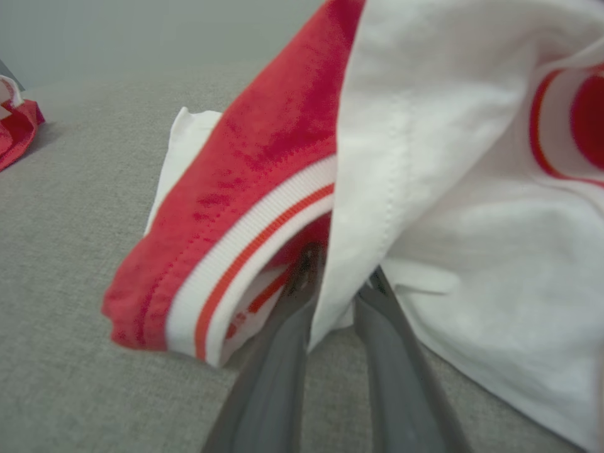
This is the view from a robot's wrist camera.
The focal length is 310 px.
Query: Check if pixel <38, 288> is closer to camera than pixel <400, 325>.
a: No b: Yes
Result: a
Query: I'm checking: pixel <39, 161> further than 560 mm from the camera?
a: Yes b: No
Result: b
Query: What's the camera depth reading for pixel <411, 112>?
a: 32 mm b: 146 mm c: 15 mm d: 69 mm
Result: d
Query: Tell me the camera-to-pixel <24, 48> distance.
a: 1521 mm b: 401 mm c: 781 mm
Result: c
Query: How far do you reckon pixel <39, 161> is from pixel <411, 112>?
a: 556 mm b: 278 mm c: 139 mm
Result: b
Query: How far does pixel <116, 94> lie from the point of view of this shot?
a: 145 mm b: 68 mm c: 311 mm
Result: c
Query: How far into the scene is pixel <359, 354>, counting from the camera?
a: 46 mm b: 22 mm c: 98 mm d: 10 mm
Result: c
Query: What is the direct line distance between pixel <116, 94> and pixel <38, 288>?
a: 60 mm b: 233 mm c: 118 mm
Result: b
